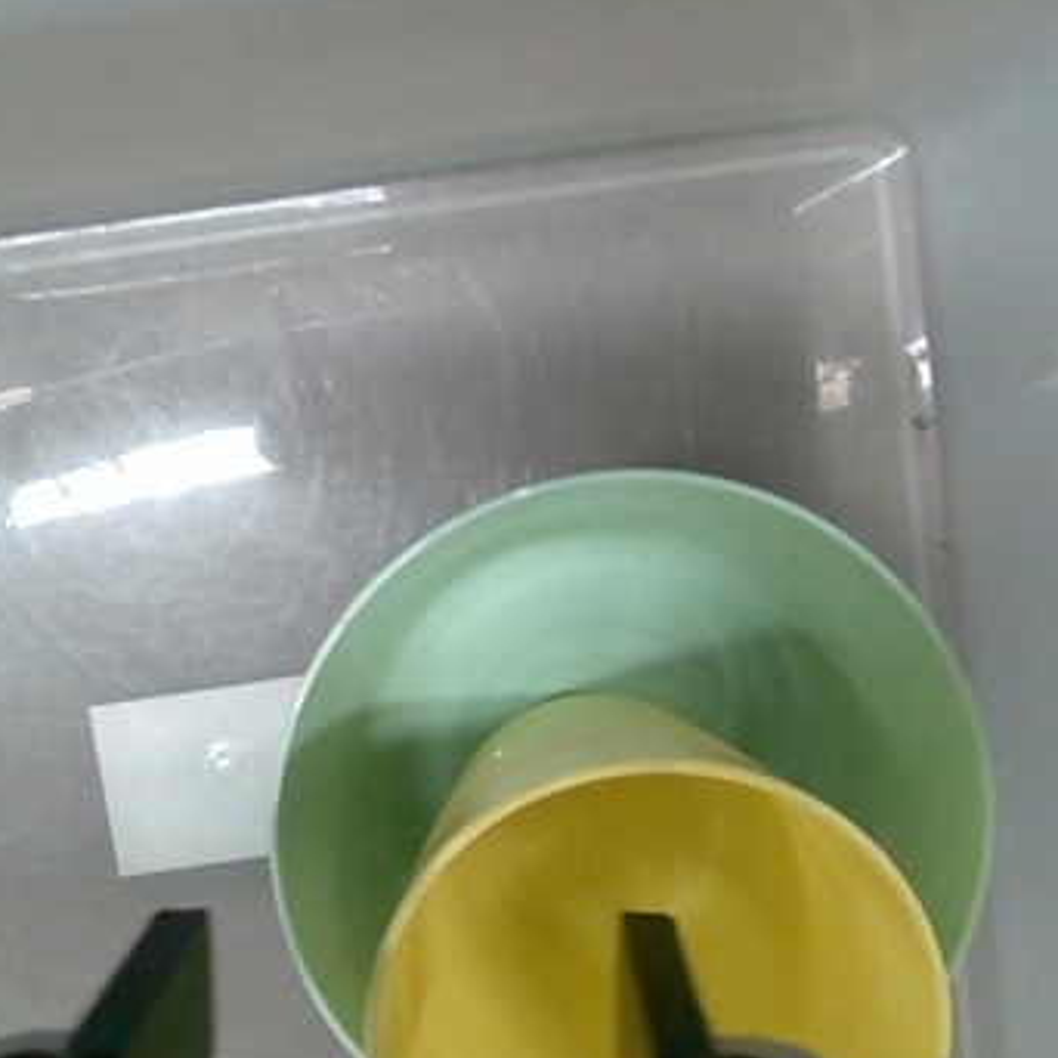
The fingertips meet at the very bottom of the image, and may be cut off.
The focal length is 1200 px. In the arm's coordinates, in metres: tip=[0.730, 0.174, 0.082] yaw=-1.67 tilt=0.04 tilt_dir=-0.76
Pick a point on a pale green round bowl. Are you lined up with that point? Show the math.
Pale green round bowl: at (725, 623)
Spot straight below the gripper: (413, 999)
Error right in the image ≈ 0.061 m
Error up in the image ≈ 0.045 m
Image right, in the arm's axes = (cos(yaw), sin(yaw)) = (cos(-1.67), sin(-1.67)) = (-0.099, -0.995)
Image up, in the arm's axes = (-sin(yaw), cos(yaw)) = (0.995, -0.099)
Move = error right × image right + error up × image up = 0.061 × (-0.099, -0.995) + 0.045 × (0.995, -0.099) = (0.039, -0.065) m
New position = tip + move = (0.730, 0.174) + (0.039, -0.065) = (0.769, 0.109) m
Distance to move = √(0.039² + (-0.065)²) = 0.076 m
Lined up (within 0.02 m)? 0.076 ≥ 0.02, so no
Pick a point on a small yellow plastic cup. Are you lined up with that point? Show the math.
Small yellow plastic cup: at (533, 1003)
Spot straight below the gripper: (413, 999)
Error right in the image ≈ 0.019 m
Error up in the image ≈ -0.018 m
Image right, in the arm's axes = (cos(yaw), sin(yaw)) = (cos(-1.67), sin(-1.67)) = (-0.099, -0.995)
Image up, in the arm's axes = (-sin(yaw), cos(yaw)) = (0.995, -0.099)
Move = error right × image right + error up × image up = 0.019 × (-0.099, -0.995) + (-0.018) × (0.995, -0.099) = (-0.020, -0.017) m
New position = tip + move = (0.730, 0.174) + (-0.020, -0.017) = (0.710, 0.157) m
Distance to move = √((-0.020)² + (-0.017)²) = 0.026 m
Lined up (within 0.02 m)? 0.026 ≥ 0.02, so no
